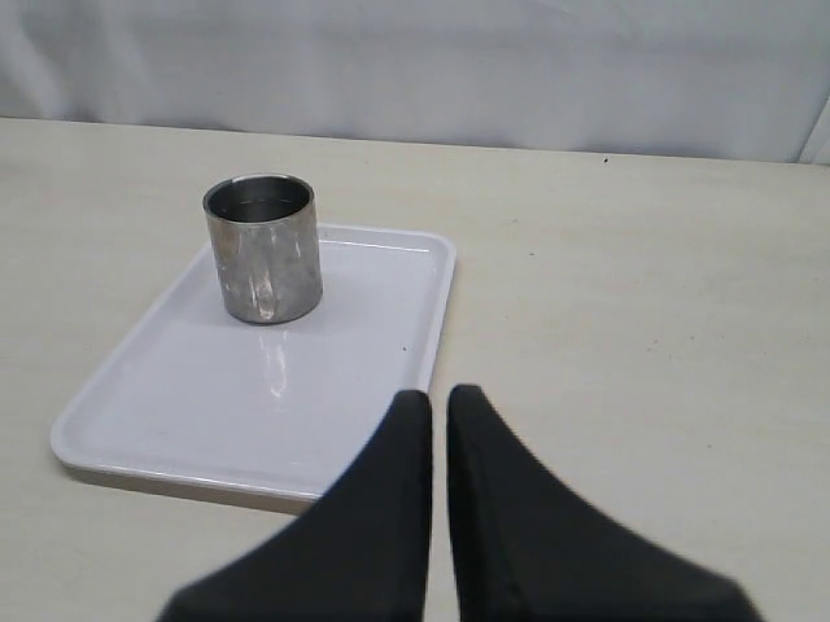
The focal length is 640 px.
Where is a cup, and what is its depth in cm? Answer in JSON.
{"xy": [257, 266], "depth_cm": 40.7}
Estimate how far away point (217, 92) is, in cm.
73.2
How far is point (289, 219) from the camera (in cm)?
39.9
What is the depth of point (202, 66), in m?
0.717
